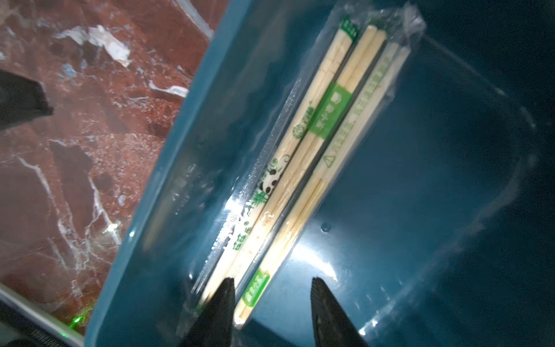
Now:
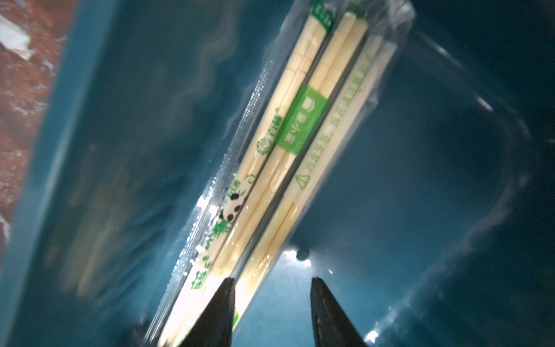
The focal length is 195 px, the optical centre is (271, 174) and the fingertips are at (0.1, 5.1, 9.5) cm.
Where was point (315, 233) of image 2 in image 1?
[337, 209]
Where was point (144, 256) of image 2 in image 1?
[197, 219]
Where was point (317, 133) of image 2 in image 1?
[343, 121]
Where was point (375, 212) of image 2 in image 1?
[391, 192]
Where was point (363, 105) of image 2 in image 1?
[382, 98]
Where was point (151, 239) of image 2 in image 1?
[204, 205]
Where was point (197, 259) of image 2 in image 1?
[239, 224]
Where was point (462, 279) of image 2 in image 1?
[472, 255]
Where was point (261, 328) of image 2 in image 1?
[287, 293]
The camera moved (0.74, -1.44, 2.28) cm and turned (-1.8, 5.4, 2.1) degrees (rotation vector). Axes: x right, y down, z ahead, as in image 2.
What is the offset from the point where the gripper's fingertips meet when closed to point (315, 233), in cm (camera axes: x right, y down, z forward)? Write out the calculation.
Same point in image 1: (337, 209)
Lens distortion: small
Without the rotation = (337, 209) rotated by (1.8, -5.4, -2.1) degrees = (318, 200)
Disparity in y = 200 − 233 = -33 px
Pixels from centre = 200 − 174 = 26 px
Depth = (focal length × move down − pixels from centre × move ahead) / disparity = (195 × (-1.44) − 26 × 2.28) / (-33) = (-280.8 − 59.28) / (-33) = -340.08 / (-33) = 10.3 cm
Right of the camera ≈ 2.3 cm
Down from the camera ≈ 2.9 cm
From the fingertips = (right, down, depth) − fingertips = (2.3, 2.9, 10.3) − (0.1, 5.1, 9.5) = (2.2, -2.2, 0.8) cm
Between the fingers? no
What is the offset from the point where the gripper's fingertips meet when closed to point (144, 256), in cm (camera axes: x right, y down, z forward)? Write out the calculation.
Same point in image 1: (197, 219)
Lens distortion: small
Without the rotation = (197, 219) rotated by (1.8, -5.4, -2.1) degrees = (177, 217)
Disparity in y = 217 − 256 = -39 px
Pixels from centre = 217 − 174 = 43 px
Depth = (focal length × move down − pixels from centre × move ahead) / disparity = (195 × (-1.44) − 43 × 2.28) / (-39) = (-280.8 − 98.04) / (-39) = -378.84 / (-39) = 9.7 cm
Right of the camera ≈ -6.3 cm
Down from the camera ≈ 3.8 cm
From the fingertips = (right, down, depth) − fingertips = (-6.3, 3.8, 9.7) − (0.1, 5.1, 9.5) = (-6.4, -1.3, 0.2) cm
Between the fingers? no
